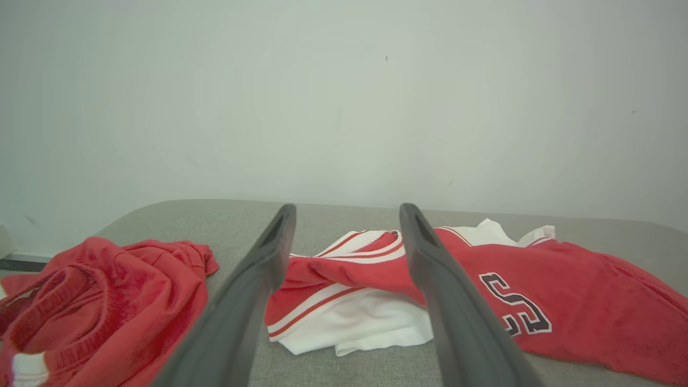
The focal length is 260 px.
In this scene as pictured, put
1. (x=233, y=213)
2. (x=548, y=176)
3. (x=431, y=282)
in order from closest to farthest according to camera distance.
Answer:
(x=431, y=282) < (x=233, y=213) < (x=548, y=176)

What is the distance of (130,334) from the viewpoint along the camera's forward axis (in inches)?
6.65

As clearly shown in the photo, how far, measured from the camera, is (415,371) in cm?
21.2

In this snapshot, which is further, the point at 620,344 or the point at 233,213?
the point at 233,213

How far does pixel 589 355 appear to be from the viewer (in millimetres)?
212

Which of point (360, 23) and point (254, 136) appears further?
point (254, 136)

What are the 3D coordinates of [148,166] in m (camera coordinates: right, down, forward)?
(-0.451, -0.089, 0.586)

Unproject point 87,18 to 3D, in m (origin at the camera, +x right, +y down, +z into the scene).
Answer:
(-0.485, -0.353, 0.451)

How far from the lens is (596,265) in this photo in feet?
0.826

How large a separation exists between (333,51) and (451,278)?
0.523 metres

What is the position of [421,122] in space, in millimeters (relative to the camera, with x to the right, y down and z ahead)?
(160, -176, 552)

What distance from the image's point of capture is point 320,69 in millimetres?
504

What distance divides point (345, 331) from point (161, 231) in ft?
1.016

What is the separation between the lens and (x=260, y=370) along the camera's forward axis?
0.204 meters

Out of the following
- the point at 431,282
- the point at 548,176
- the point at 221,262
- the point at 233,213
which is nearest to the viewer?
the point at 431,282

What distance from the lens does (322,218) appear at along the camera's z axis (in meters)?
0.416

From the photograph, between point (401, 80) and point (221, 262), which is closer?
point (221, 262)

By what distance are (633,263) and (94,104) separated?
101.2cm

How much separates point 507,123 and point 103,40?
83.0 centimetres

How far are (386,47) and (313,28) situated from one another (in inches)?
5.50

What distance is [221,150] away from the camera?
0.572m

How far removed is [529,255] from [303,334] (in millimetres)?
236

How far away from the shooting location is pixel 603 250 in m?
0.392
